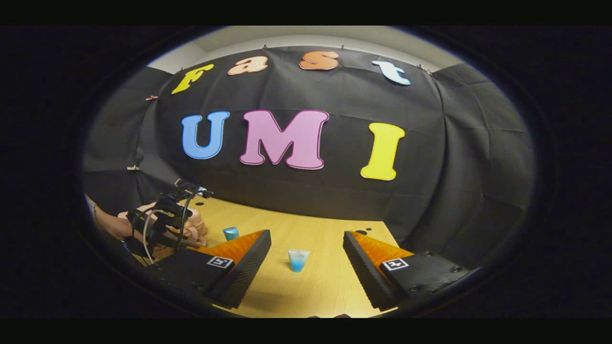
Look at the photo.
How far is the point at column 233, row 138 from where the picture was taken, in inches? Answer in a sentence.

Seen from the camera, the point at column 233, row 138 lies at a depth of 23.4 inches.

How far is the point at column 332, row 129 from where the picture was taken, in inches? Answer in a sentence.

Seen from the camera, the point at column 332, row 129 lies at a depth of 21.2 inches.

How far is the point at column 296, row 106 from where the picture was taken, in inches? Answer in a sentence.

Seen from the camera, the point at column 296, row 106 lies at a depth of 20.4 inches.

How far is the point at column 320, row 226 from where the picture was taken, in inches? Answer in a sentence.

Seen from the camera, the point at column 320, row 226 lies at a depth of 25.0 inches.

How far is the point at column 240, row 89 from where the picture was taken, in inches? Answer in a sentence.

Seen from the camera, the point at column 240, row 89 lies at a depth of 19.8 inches.

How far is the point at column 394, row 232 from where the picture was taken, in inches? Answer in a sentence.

Seen from the camera, the point at column 394, row 232 lies at a depth of 26.5 inches.

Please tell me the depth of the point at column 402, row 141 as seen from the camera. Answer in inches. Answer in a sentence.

Measured from the camera, the point at column 402, row 141 is 19.9 inches away.

